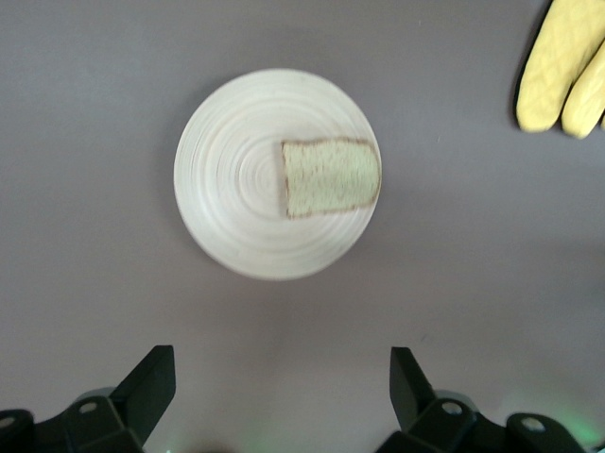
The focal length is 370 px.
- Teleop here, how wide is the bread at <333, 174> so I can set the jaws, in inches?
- About 5.5in.
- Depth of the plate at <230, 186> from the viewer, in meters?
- About 0.544m.
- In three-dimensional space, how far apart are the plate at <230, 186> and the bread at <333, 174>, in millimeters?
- About 154mm.
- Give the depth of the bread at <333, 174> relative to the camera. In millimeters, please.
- About 542mm.
